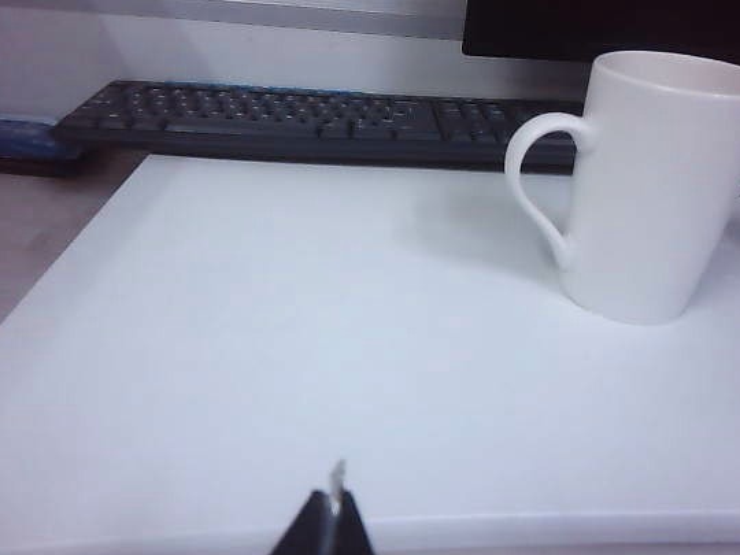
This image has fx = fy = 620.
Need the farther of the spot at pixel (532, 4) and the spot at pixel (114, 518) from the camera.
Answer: spot at pixel (532, 4)
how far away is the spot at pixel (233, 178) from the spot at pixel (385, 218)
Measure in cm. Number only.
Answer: 12.0
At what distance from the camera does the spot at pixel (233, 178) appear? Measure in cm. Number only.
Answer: 45.4
